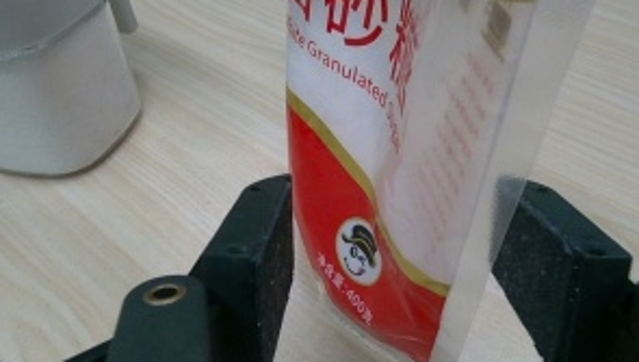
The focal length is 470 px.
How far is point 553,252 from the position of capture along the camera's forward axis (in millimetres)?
74

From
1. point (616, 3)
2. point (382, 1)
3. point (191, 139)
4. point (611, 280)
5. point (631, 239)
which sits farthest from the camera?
point (616, 3)

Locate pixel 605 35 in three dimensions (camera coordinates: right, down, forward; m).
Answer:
(0.213, -0.108, 0.334)

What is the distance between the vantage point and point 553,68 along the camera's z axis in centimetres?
7.1

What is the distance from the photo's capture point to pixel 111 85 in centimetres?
23.5

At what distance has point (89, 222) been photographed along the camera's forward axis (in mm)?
215

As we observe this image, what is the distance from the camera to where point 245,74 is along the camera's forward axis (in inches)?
11.65

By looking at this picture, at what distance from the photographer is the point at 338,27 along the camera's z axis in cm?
12.2

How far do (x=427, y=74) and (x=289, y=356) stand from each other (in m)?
0.12

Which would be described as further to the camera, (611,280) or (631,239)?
(631,239)

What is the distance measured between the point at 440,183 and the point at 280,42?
0.853 ft

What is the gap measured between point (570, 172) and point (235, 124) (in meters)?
0.18

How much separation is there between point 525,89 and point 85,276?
183 mm

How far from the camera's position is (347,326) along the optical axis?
0.18 metres

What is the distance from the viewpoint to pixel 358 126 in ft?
0.38

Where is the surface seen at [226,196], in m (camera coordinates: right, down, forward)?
(-0.043, 0.007, 0.225)

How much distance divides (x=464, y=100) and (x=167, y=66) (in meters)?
0.26

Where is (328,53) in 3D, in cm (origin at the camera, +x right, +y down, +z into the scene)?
(0.2, -3.2, 11.7)

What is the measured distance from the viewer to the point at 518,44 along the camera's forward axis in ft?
0.23

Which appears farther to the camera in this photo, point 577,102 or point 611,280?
point 577,102

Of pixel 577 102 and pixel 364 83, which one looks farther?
pixel 577 102

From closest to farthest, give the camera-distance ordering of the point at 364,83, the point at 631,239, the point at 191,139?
the point at 364,83, the point at 631,239, the point at 191,139
